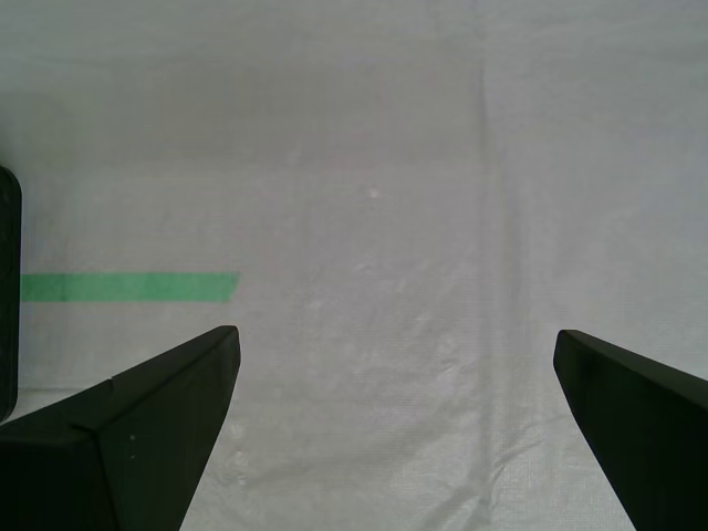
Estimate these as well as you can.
1. From the camera's viewpoint, is pixel (210, 350) closer in than pixel (444, 343)? (yes/no)
Yes
2. At what distance from the camera does pixel (478, 271) appear in meters?
About 0.280 m
3. How far is pixel (478, 271) from pixel (444, 343) in meters?
About 0.052 m
4. Give the depth of pixel (409, 76) relative to the camera. Answer in meters.
About 0.283 m
5. In the actual world, pixel (362, 147) is how far from pixel (210, 350) in meters?
About 0.220 m
6. dist pixel (412, 219) to pixel (273, 437) in meters?
About 0.170 m
7. How far away does pixel (412, 219) sit from the point where this was shot in meters?
About 0.282 m
